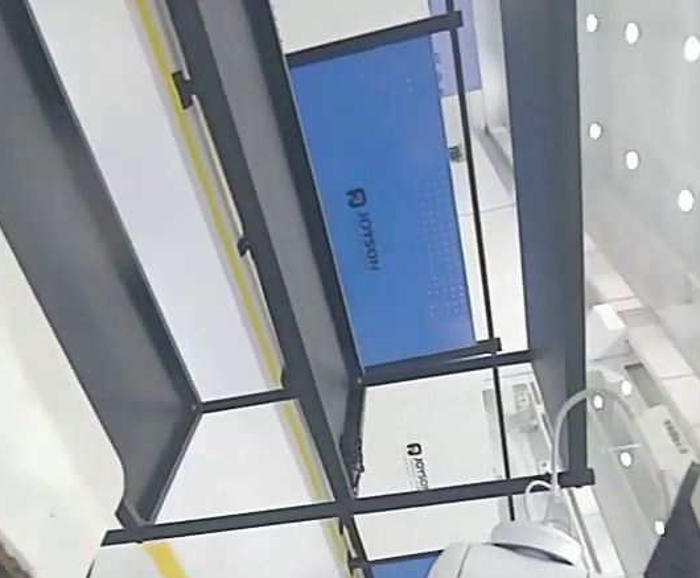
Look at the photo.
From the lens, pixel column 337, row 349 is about 108 cm away.
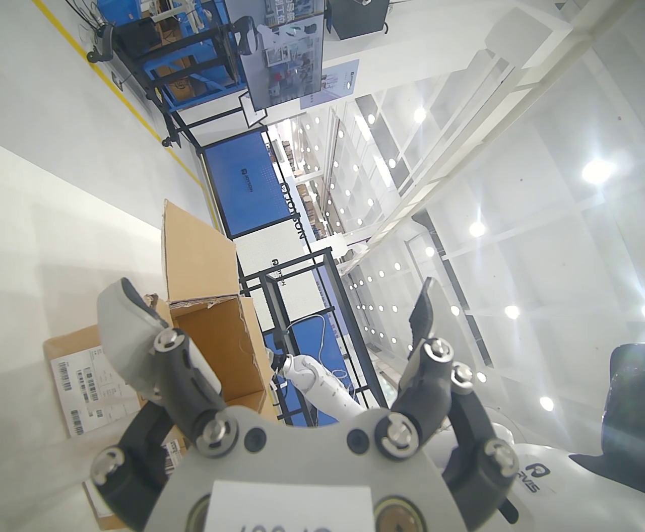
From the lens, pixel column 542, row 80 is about 348 cm away.
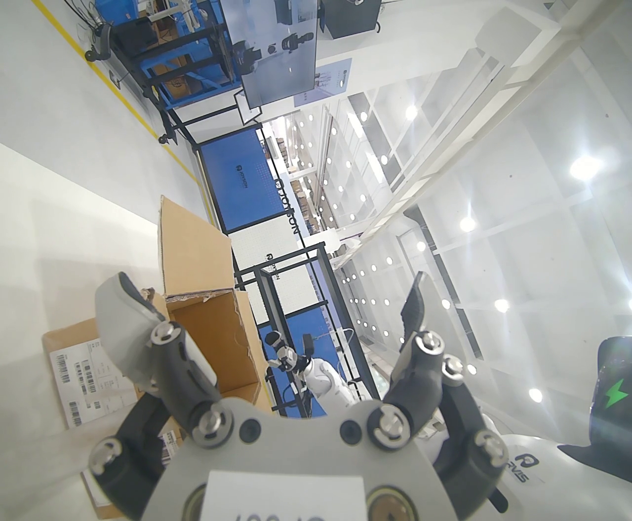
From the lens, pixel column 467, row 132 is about 394 cm away.
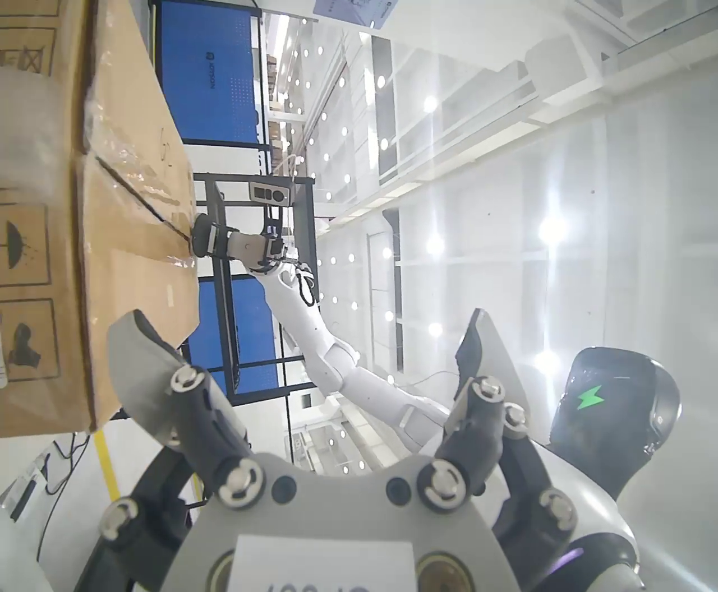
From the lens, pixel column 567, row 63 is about 313 cm away.
